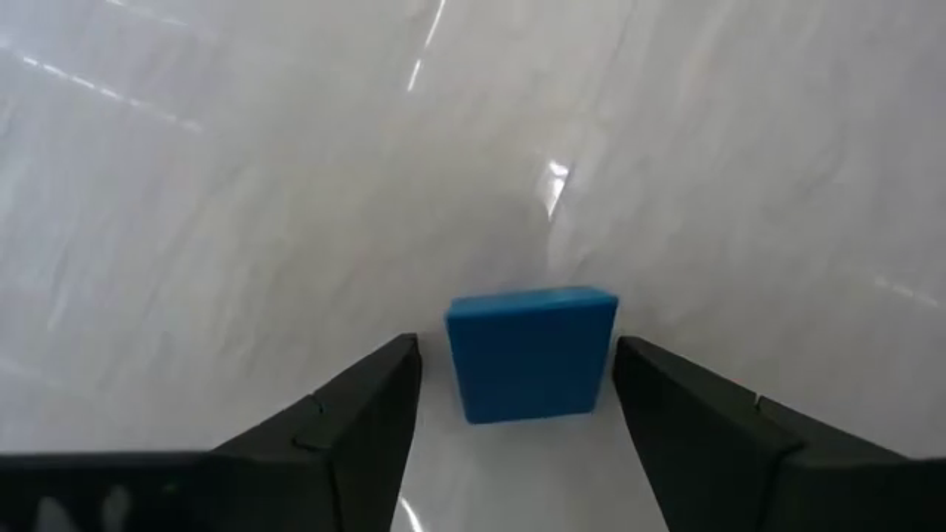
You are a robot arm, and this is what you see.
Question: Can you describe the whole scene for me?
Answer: A blue block sits between the two black fingers of a gripper. Beneath it is a pale grey, slightly wrinkled and shiny surface with a few bright reflections. Nothing else is clearly in view.

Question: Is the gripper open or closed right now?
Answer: Open, around the block

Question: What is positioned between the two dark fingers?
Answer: A blue block

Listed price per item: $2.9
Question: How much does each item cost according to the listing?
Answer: $2.9

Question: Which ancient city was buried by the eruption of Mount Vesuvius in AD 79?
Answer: Pompeii was buried by the eruption of Mount Vesuvius in AD 79.

